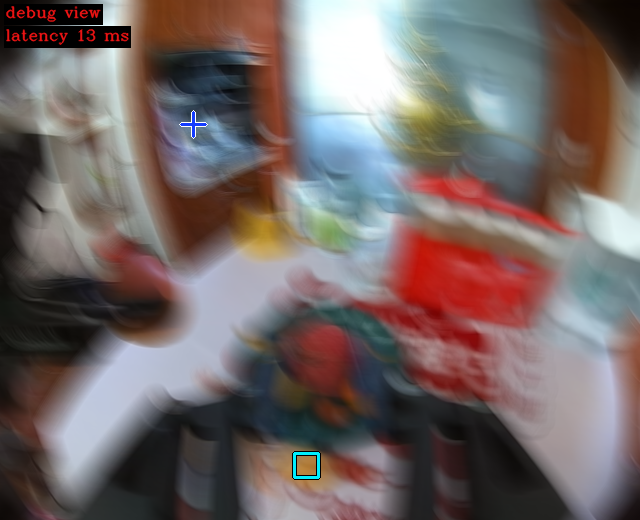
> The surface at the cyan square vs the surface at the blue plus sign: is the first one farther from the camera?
No.
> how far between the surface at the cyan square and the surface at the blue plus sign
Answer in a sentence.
The Euclidean distance from the surface at the cyan square to the surface at the blue plus sign measures 2044 mm.
